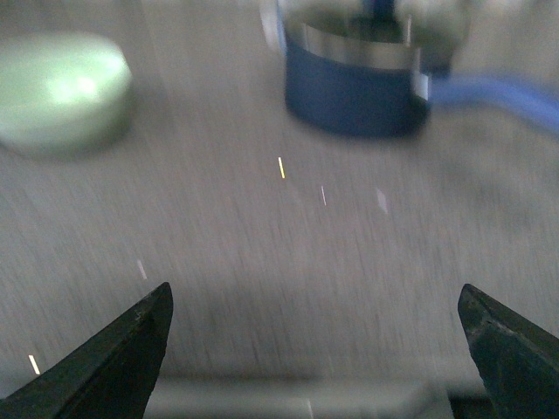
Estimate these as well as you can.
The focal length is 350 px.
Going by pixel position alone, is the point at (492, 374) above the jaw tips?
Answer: no
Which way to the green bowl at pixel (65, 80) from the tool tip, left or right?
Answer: left
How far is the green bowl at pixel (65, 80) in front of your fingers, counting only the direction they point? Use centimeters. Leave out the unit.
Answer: 30.3
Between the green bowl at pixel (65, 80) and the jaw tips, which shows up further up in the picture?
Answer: the green bowl at pixel (65, 80)
